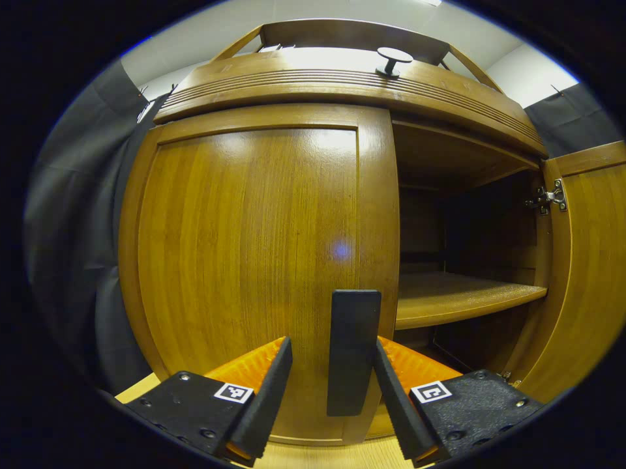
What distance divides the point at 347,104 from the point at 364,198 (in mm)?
107

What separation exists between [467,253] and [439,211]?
15.3cm

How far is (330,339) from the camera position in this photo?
0.119 m

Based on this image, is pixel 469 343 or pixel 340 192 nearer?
pixel 340 192

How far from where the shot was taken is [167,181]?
157 millimetres

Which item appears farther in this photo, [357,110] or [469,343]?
[469,343]

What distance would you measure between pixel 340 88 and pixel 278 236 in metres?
0.170

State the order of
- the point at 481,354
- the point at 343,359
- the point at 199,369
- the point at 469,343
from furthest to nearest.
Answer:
the point at 469,343
the point at 481,354
the point at 199,369
the point at 343,359

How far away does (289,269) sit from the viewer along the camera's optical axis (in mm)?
153

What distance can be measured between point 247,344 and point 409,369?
13.1cm

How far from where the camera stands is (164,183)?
0.157 m

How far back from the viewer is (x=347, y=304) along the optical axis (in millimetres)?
121

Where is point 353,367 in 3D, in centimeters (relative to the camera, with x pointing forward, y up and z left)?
(11.4, -10.4, -2.5)

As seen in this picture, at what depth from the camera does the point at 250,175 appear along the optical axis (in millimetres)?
158

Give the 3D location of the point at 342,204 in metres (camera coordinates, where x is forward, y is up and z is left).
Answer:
(0.155, 0.026, -0.022)

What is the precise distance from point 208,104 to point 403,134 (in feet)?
0.704

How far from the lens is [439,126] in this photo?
6.39 inches

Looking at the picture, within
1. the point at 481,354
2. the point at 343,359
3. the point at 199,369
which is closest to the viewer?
the point at 343,359

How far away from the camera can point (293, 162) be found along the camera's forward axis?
0.158m

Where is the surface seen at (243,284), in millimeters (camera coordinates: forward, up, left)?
(153, -44, 55)

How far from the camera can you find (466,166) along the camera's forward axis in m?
0.247

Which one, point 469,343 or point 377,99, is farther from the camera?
point 469,343

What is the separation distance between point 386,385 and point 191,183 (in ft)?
0.709
